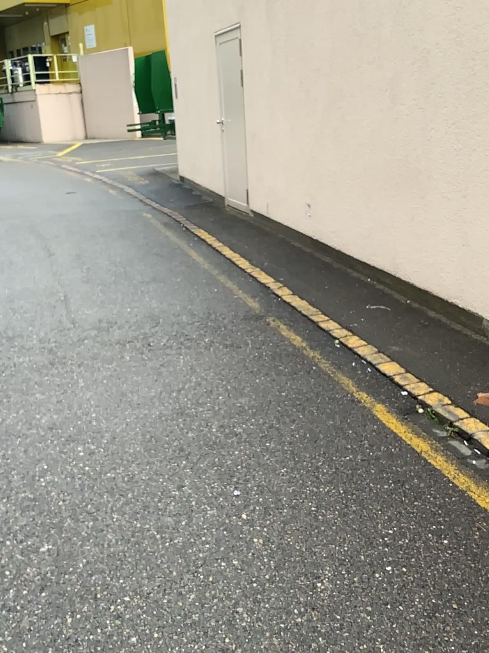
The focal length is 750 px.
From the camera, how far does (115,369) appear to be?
4378 mm

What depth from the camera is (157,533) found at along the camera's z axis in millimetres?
2781

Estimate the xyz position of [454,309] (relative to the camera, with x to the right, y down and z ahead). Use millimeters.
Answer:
(1373, -107, 4949)

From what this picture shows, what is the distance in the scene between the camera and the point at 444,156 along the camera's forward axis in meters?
4.70

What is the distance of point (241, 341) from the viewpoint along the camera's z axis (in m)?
4.79

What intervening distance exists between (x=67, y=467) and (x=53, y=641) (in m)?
1.11

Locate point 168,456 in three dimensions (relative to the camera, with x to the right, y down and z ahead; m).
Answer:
(-0.34, 0.59, 3.36)

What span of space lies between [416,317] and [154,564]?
2984 millimetres

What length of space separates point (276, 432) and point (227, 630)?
4.63 feet

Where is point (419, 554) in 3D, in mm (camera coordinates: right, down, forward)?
(617, 803, 2653)

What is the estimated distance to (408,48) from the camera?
496cm

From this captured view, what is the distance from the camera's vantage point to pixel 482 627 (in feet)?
7.52

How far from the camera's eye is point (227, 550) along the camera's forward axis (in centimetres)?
268

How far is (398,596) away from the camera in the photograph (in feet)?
7.98

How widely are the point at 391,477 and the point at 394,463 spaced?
13cm

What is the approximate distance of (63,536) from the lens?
276 cm
